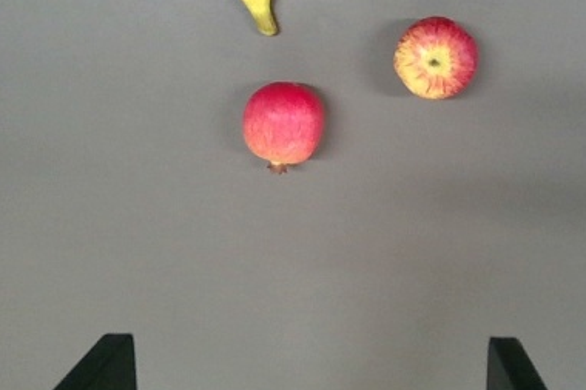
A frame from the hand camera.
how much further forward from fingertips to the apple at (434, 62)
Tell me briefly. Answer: Approximately 37.0 centimetres.
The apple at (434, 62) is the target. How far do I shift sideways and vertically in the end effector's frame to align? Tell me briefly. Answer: It's 8.4 centimetres to the right and 10.0 centimetres up.
